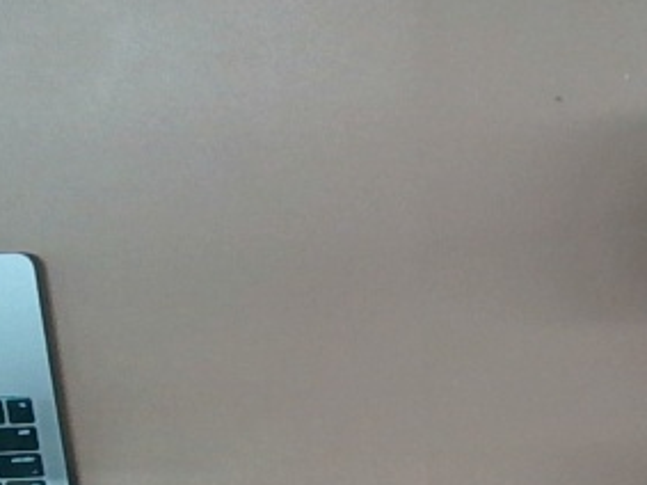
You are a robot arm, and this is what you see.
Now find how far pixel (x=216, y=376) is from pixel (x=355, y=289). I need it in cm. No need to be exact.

11 centimeters

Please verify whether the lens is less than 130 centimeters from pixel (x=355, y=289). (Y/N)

Y

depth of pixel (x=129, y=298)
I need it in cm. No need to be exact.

58 centimeters

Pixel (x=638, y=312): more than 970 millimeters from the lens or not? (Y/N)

N

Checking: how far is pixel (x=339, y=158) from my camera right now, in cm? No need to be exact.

55 centimeters

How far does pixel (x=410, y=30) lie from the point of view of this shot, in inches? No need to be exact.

21 inches

